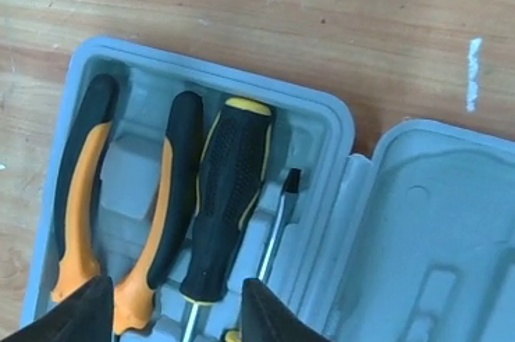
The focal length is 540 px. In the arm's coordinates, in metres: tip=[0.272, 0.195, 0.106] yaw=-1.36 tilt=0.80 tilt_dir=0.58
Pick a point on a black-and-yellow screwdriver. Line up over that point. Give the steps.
Black-and-yellow screwdriver: pixel (238, 141)
Going straight down, the gripper lands at: (245, 247)
Error right in the image ≈ -0.001 m
Error up in the image ≈ 0.042 m
Image right, in the arm's axes = (cos(yaw), sin(yaw)) = (cos(-1.36), sin(-1.36)) = (0.209, -0.978)
Image up, in the arm's axes = (-sin(yaw), cos(yaw)) = (0.978, 0.209)
Move = error right * image right + error up * image up = -0.001 * (0.209, -0.978) + 0.042 * (0.978, 0.209) = (0.041, 0.010) m
Target = tip + move = (0.272, 0.195) + (0.041, 0.010) = (0.313, 0.205) m
Distance to move = sqrt(0.041^2 + 0.010^2) = 0.042 m
Lined up already (within 0.02 m)? 0.042 >= 0.02, so no
